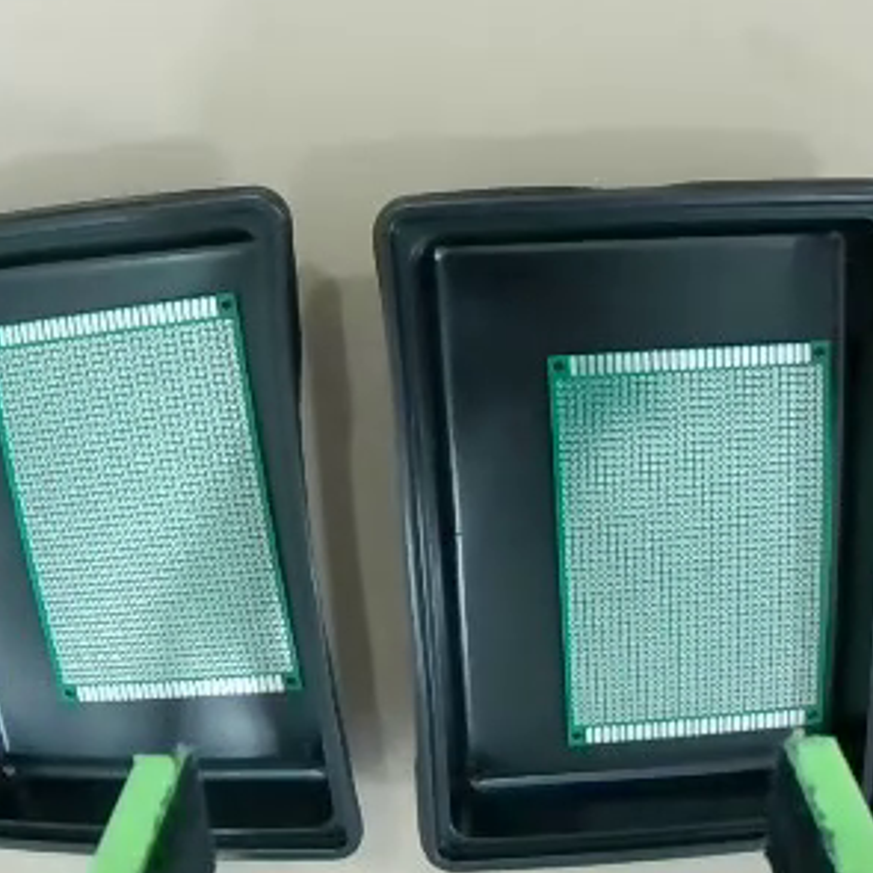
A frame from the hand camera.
Tell me if the board would slide into a 5cm opening without touching the sides.
=> Nope.
Compute the depth of the flat BCB in camera coordinates. (in cm) Number only.
=> 29.9
